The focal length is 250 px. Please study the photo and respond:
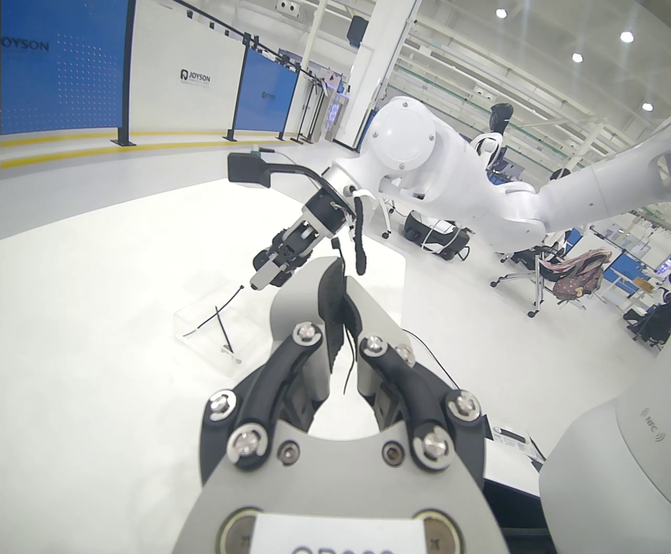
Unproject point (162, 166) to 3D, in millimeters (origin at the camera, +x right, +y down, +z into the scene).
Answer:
(-1418, -882, 1922)

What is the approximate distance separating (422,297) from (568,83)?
514.9 cm

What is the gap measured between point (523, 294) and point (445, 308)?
5.012 ft

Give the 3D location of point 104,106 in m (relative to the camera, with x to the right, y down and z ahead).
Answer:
(-1.688, -1.218, 1.642)

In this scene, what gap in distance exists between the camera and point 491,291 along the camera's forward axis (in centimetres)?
252.2

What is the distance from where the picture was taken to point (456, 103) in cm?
470.4

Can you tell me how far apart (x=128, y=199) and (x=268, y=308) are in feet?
5.421

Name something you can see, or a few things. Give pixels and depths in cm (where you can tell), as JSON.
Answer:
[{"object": "thin black zip tie", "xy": [352, 362]}, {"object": "tray", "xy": [198, 314], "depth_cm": 34.9}]

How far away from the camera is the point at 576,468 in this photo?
0.297m

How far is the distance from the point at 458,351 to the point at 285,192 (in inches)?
81.85

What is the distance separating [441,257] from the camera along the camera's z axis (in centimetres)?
273.3

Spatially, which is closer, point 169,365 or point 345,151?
point 169,365

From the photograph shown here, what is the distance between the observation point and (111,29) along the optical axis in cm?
140.3

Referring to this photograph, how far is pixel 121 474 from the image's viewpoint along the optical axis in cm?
19.5

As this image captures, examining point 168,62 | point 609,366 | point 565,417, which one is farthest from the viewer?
point 609,366

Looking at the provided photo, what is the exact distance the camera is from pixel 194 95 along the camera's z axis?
2.306 metres

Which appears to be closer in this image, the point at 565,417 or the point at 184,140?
the point at 565,417

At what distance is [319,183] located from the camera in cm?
29.8
